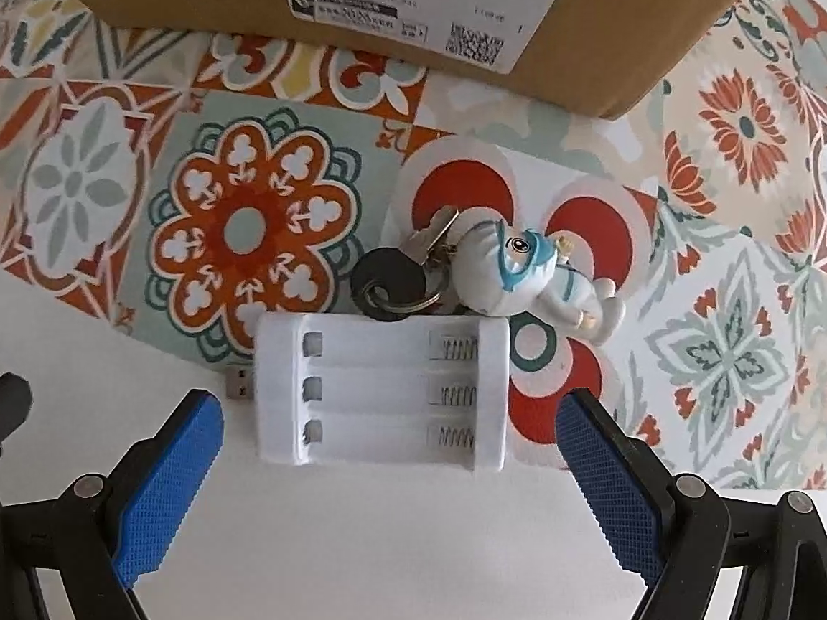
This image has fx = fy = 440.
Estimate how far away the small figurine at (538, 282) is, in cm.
12.0
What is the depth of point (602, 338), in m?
0.112
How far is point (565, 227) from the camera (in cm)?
13.6
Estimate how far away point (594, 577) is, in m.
0.122
